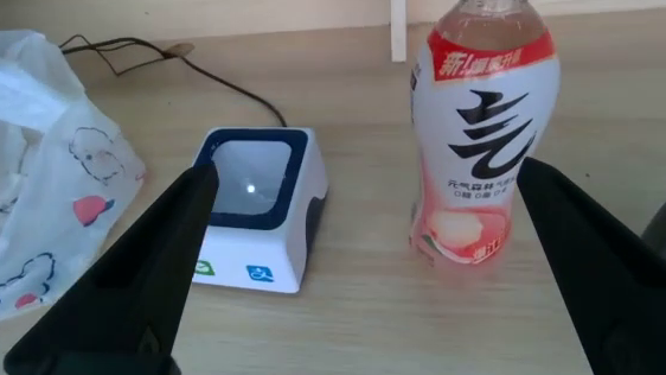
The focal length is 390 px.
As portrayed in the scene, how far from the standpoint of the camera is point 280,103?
472 millimetres

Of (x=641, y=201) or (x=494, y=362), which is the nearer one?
(x=494, y=362)

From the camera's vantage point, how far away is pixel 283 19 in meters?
0.589

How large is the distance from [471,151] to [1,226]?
1.432 ft

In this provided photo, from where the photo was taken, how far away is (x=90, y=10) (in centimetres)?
61.5

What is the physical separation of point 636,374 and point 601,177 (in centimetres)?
31.7

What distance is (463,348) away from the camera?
9.81 inches

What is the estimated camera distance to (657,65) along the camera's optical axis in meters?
0.426

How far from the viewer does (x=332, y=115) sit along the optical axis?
1.445ft

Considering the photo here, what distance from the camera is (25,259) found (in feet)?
1.007

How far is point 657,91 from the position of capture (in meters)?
0.397

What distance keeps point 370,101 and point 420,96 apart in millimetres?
284

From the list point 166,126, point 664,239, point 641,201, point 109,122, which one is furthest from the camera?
point 166,126

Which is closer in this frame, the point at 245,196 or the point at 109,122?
the point at 245,196

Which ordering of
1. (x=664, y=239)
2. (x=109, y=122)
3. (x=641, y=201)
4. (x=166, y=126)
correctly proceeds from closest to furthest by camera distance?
(x=664, y=239), (x=641, y=201), (x=109, y=122), (x=166, y=126)

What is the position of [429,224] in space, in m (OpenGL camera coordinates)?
(0.059, -0.023, -0.235)

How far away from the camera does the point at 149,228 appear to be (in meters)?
0.088

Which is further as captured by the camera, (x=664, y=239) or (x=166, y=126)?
(x=166, y=126)

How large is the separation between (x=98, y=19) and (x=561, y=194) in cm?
73.3

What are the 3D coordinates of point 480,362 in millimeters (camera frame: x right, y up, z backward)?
(93, -110, -242)

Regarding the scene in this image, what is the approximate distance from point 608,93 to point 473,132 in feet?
1.137

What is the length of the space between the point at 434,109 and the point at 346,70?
0.358 meters

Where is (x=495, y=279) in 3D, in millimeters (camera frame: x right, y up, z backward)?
(118, -66, -279)
